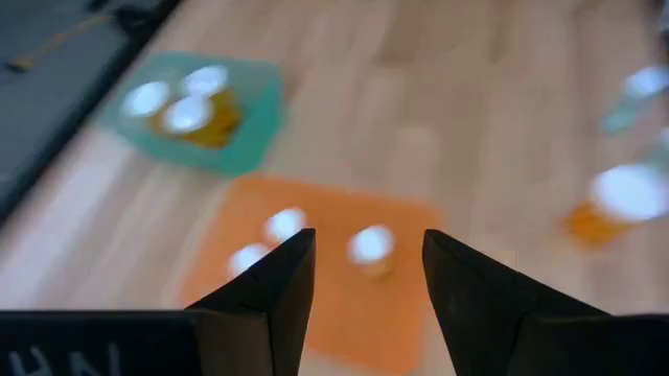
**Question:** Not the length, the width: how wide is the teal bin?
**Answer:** About 5.3 inches.

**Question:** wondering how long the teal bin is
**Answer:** About 7.8 inches.

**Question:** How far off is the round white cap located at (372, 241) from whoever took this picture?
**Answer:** About 10.3 inches.

